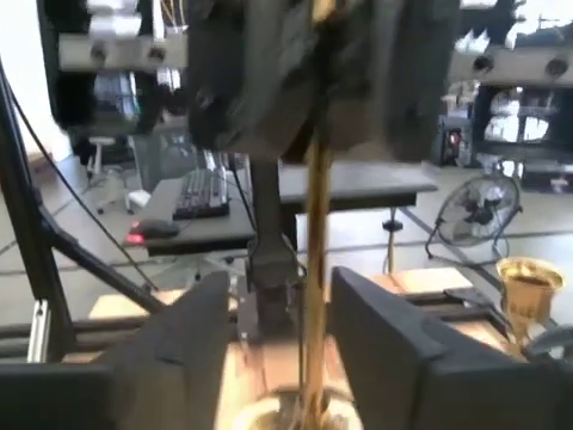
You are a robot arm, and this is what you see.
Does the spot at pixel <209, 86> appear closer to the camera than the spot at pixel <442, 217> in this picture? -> yes
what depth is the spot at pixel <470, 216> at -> ~9.3 feet
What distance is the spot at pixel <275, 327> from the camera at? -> ~2.1 feet
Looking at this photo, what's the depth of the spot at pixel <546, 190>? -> ~13.2 feet
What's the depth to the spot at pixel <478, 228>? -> ~9.5 feet
